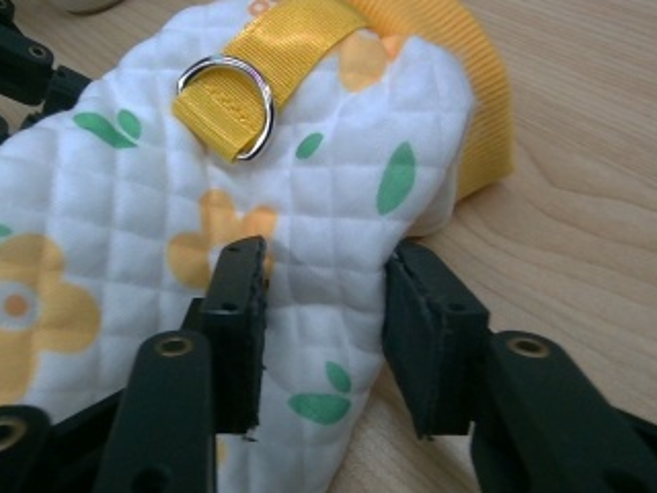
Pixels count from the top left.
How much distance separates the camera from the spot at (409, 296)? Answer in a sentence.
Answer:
The spot at (409, 296) appears at a camera distance of 8 cm.
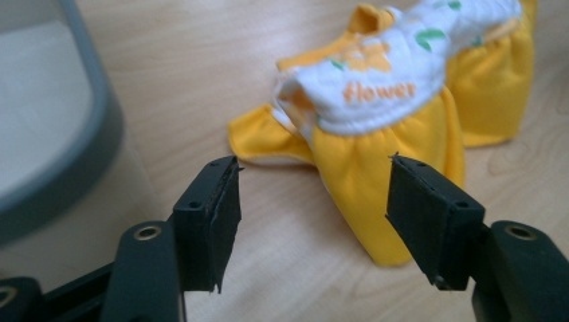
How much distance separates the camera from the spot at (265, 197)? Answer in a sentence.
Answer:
The spot at (265, 197) appears at a camera distance of 17 cm.
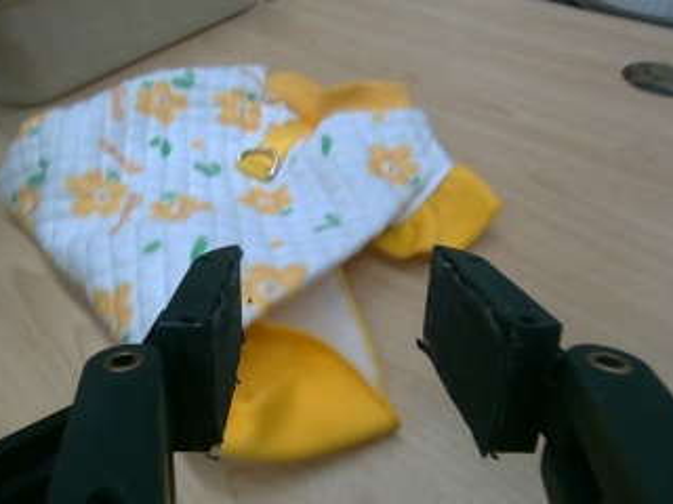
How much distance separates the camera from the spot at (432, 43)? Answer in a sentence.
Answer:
The spot at (432, 43) appears at a camera distance of 37 cm.
